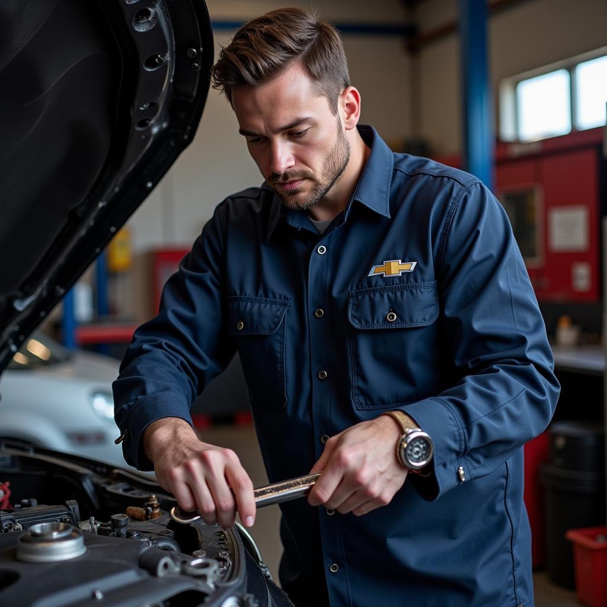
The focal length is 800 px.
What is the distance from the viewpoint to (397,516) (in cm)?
137

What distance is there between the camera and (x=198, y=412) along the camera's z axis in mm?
6508

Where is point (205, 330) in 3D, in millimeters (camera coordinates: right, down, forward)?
(-194, 54, 1584)

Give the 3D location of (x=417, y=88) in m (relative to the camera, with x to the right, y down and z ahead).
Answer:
(1.53, -2.88, 10.69)

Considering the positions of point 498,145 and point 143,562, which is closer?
point 143,562

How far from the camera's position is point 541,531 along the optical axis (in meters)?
3.77

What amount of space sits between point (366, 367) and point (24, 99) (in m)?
0.74

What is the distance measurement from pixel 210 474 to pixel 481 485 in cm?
51

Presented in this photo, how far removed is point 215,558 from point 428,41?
998 cm

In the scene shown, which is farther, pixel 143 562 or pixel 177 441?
pixel 177 441

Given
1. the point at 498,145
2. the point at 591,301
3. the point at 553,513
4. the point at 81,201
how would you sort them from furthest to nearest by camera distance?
1. the point at 498,145
2. the point at 591,301
3. the point at 553,513
4. the point at 81,201

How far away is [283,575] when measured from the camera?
158cm

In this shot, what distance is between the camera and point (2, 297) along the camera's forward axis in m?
1.68

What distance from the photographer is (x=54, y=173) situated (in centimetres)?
153

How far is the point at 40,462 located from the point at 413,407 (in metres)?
0.97

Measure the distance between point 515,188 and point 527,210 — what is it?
0.22 meters

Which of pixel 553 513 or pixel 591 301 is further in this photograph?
pixel 591 301

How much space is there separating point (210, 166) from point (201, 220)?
0.71 metres

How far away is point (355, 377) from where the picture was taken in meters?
1.40

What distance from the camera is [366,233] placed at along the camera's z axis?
4.85 ft

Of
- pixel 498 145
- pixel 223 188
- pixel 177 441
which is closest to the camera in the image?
pixel 177 441

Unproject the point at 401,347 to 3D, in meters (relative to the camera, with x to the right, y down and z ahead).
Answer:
(0.17, 0.08, 1.39)

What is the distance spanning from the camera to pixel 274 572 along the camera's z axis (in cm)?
336
